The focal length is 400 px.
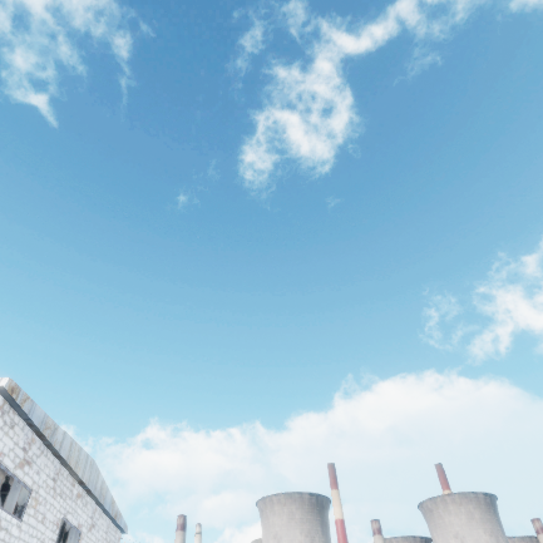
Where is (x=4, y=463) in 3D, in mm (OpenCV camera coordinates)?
(-8566, 6194, 11881)

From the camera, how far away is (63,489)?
16102mm

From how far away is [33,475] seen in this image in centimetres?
1364

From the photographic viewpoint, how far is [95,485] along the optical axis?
62.9 feet

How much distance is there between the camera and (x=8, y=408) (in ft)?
39.9

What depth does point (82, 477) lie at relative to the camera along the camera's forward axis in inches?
686

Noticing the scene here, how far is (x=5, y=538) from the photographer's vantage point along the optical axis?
11.9m

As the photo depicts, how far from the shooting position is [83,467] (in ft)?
57.7

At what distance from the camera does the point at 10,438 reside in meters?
12.3
